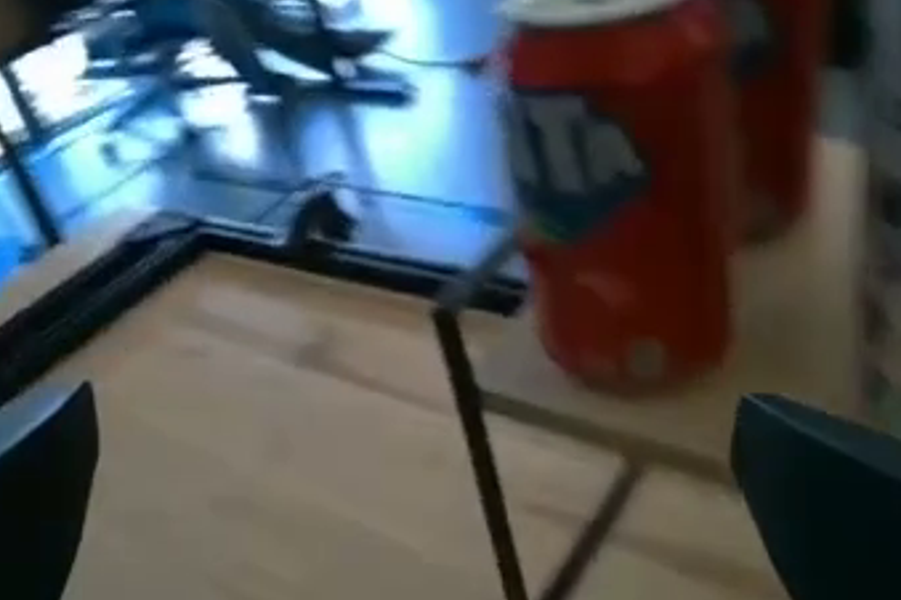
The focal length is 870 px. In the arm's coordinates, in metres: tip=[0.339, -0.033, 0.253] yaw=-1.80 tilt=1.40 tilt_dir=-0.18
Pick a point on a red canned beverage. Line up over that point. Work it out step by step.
Red canned beverage: at (617, 99)
Spot straight below the gripper: below the image
Error right in the image ≈ 0.054 m
Error up in the image ≈ 0.132 m
Image right, in the arm's axes = (cos(yaw), sin(yaw)) = (cos(-1.80), sin(-1.80)) = (-0.227, -0.974)
Image up, in the arm's axes = (-sin(yaw), cos(yaw)) = (0.974, -0.227)
Move = error right × image right + error up × image up = 0.054 × (-0.227, -0.974) + 0.132 × (0.974, -0.227) = (0.116, -0.083) m
Target = tip + move = (0.339, -0.033) + (0.116, -0.083) = (0.455, -0.116) m
Distance to move = √(0.116² + (-0.083)²) = 0.143 m
Lined up to begin with (within 0.02 m)? 0.143 ≥ 0.02, so no
